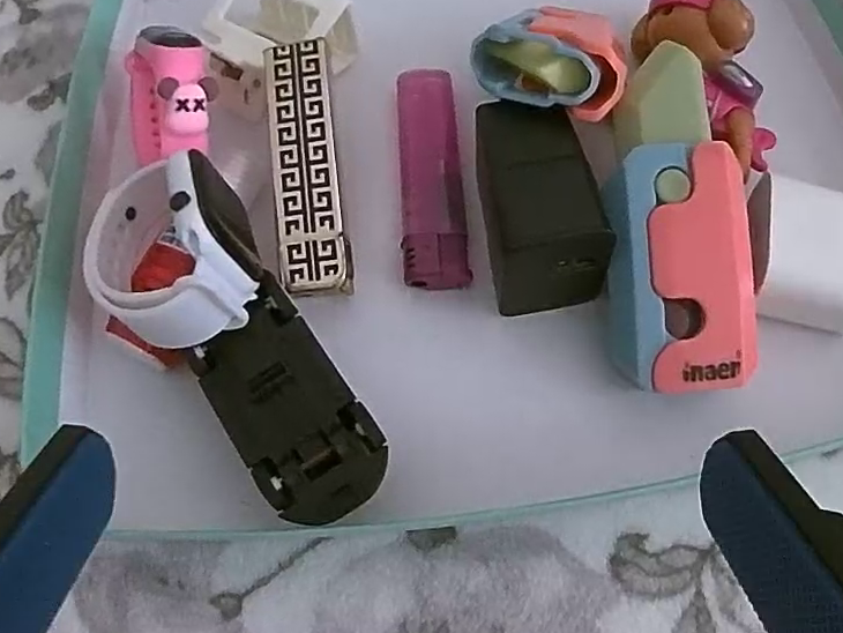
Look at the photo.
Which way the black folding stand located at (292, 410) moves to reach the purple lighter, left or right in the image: right.
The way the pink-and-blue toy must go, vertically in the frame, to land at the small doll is up.
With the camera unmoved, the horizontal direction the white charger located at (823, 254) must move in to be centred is left.
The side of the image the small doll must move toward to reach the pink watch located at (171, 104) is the left.
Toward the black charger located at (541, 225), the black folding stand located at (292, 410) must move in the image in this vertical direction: up.
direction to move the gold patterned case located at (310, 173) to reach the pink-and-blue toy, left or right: right
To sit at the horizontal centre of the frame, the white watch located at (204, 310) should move right.
